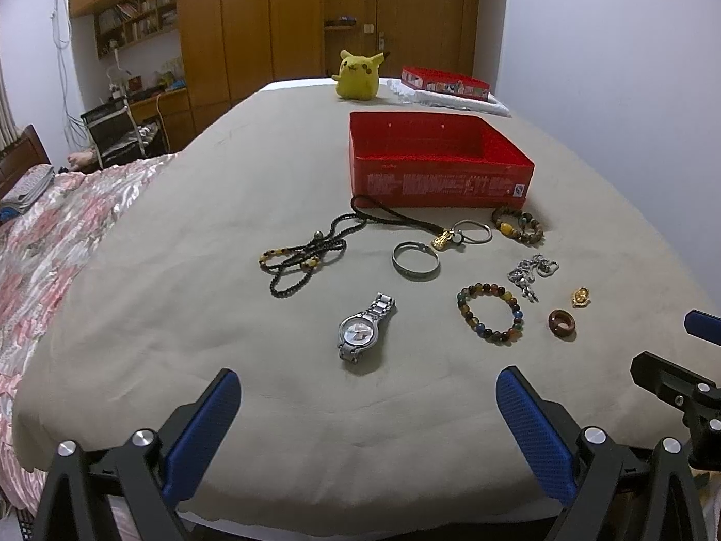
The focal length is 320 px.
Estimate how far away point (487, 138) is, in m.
0.510
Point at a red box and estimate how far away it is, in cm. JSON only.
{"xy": [415, 77], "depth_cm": 86.5}
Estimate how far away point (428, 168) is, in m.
0.363
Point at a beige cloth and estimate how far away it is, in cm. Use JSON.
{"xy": [395, 441], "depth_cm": 19.5}
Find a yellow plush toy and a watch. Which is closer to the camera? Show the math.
Yellow plush toy: pixel (358, 82), depth ≈ 79.1 cm
Watch: pixel (358, 331), depth ≈ 24.0 cm
Compare the depths: 24.0 < 79.1
Closer: watch
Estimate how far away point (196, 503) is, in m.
0.164
